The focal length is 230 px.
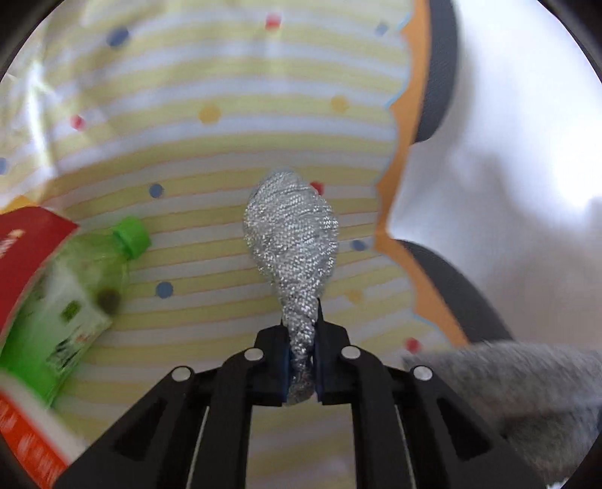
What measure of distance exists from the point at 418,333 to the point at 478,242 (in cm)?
37.7

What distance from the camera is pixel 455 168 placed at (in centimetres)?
38.1

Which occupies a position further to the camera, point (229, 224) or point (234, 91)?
point (229, 224)

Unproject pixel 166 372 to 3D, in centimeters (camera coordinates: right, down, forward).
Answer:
(-8.6, 7.6, 11.5)

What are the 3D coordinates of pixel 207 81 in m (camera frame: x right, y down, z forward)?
(-0.059, -0.109, 0.108)

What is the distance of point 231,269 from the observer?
0.178 metres

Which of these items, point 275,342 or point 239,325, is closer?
point 275,342

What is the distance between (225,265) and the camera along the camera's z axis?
17.9 centimetres

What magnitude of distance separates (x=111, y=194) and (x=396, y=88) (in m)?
0.235

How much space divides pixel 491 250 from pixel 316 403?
0.466 metres

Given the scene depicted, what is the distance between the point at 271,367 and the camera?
2.94 inches

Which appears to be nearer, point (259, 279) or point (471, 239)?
point (259, 279)

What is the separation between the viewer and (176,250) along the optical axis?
167mm

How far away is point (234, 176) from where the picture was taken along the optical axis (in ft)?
0.518

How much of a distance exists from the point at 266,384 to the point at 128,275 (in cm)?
14.3

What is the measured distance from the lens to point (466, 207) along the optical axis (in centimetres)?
38.8

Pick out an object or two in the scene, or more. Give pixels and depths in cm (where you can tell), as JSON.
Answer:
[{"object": "grey cloth", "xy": [527, 387]}, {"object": "red box", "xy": [26, 245]}, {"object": "green bottle", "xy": [71, 296]}, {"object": "yellow striped cloth", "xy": [225, 143], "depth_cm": 14.0}]

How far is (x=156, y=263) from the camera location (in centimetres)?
16.3
